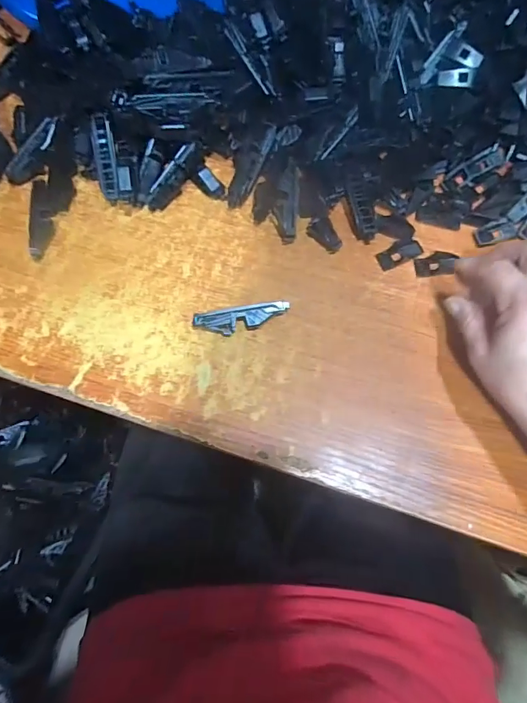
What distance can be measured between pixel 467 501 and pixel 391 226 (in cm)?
24.4

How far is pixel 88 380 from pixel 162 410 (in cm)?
6.8

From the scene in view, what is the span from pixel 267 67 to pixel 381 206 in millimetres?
157

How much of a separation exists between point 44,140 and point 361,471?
0.414 meters

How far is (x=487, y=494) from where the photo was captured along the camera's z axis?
32.2cm

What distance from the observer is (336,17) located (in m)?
0.378

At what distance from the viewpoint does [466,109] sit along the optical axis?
394mm

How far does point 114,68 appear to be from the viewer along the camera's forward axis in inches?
16.25

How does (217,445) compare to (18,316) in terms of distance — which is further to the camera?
(18,316)

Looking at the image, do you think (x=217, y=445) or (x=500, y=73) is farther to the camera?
(x=500, y=73)

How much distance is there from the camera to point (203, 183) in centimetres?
41.0

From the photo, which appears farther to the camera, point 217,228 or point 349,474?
point 217,228

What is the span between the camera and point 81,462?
68.9 centimetres

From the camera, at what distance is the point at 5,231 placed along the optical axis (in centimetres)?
39.9

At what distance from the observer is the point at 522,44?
1.230 feet

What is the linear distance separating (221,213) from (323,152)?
0.109 m

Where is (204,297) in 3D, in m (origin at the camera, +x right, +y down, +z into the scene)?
(-0.052, -0.048, 0.380)

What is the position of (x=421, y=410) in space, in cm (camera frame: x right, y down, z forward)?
(12.9, 4.8, 34.2)

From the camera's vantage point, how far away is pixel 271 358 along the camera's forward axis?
1.186 ft

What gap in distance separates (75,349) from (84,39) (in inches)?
12.19

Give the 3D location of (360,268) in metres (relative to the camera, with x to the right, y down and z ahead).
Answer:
(0.089, -0.077, 0.386)
